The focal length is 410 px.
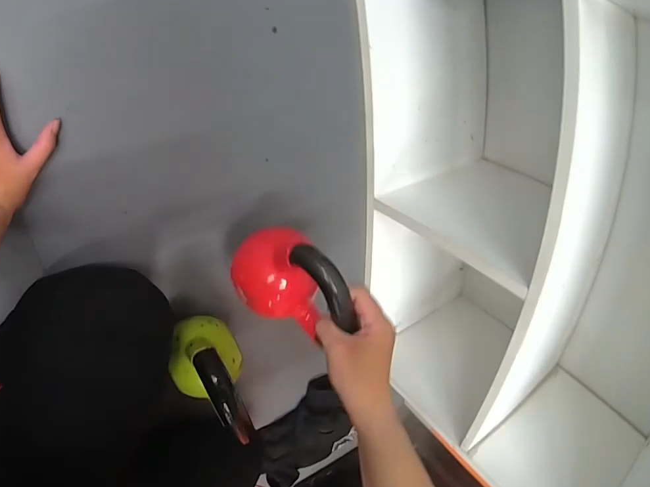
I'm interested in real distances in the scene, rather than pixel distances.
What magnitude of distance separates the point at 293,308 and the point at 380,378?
15.1cm

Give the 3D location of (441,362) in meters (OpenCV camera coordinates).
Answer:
(0.266, 0.257, 0.839)

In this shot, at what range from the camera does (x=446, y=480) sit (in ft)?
3.83

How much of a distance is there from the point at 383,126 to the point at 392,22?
15.8 centimetres

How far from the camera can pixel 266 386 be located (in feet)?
2.46

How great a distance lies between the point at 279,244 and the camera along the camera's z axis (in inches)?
17.97

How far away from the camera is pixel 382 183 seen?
2.064ft

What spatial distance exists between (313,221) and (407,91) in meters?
0.25

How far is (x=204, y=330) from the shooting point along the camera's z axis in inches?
19.36

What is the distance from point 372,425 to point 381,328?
9.9cm

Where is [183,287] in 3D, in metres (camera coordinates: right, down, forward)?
(-0.188, 0.060, 0.517)

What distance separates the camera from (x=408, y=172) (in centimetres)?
65.6

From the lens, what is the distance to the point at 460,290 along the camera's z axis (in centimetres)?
96.6

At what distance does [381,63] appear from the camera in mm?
539

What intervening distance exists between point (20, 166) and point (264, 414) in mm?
641

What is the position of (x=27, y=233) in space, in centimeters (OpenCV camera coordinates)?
(-33.7, -1.0, 37.1)

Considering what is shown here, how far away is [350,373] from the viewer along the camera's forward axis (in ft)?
1.27
